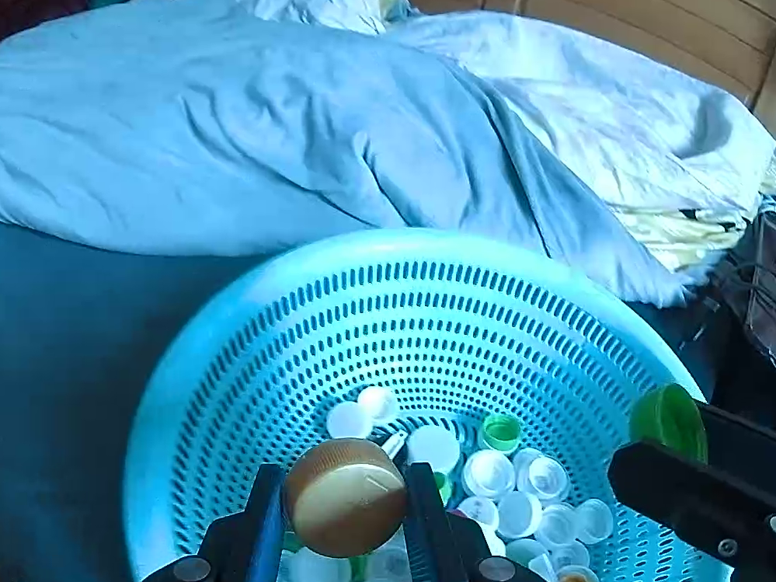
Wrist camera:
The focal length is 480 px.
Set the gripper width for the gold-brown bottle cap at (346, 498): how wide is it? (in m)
0.028
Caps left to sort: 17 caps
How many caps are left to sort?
There are 17 caps left to sort.
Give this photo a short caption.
A robot gripper works above a light blue basket of plastic bottle caps.
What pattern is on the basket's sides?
The basket's sides have rings of small slots and holes.
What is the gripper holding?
It is holding a gold-brown bottle cap between its black fingers.
